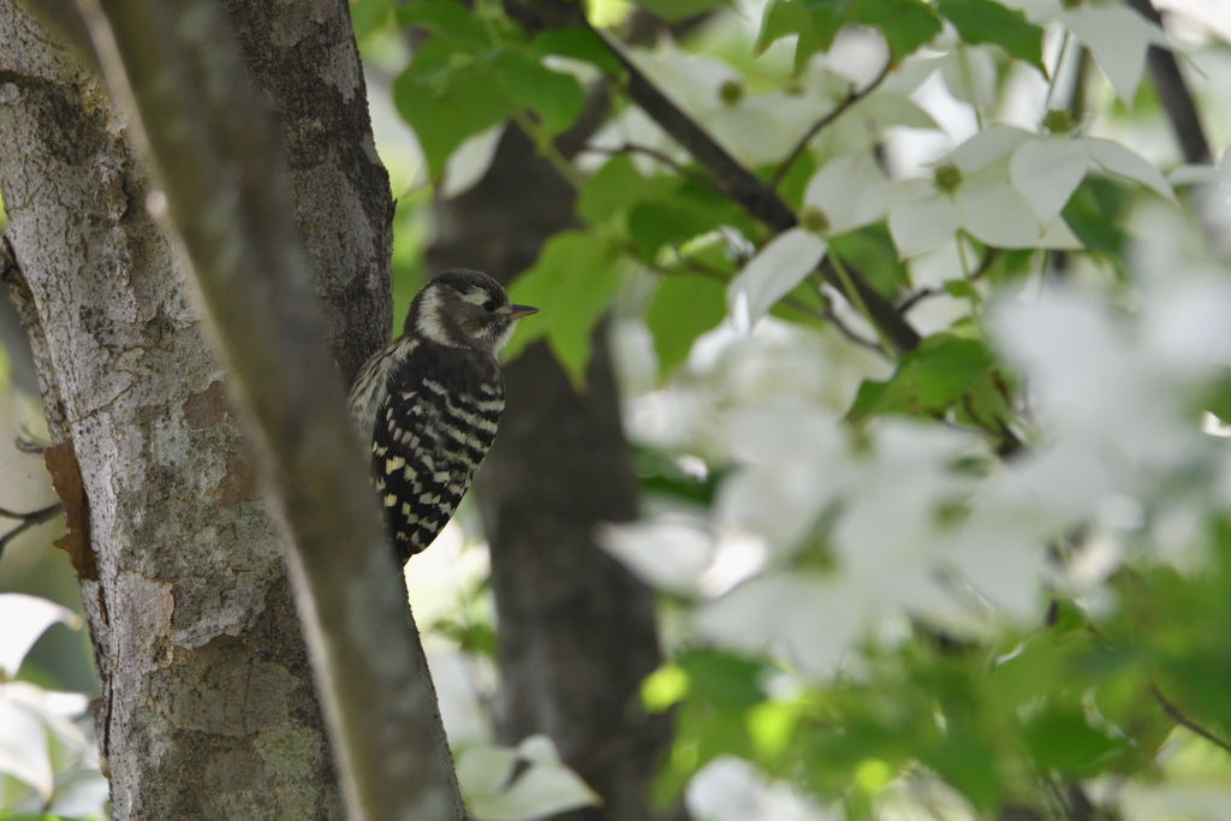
the twig at column 732, row 173 z-depth: 24.4 inches.
the green leaf at column 566, row 297 grip opening: 1.5 inches.
the green leaf at column 566, row 297 depth from viewpoint: 25.2 inches.
the twig at column 732, row 173 aperture needed: 0.4 inches.
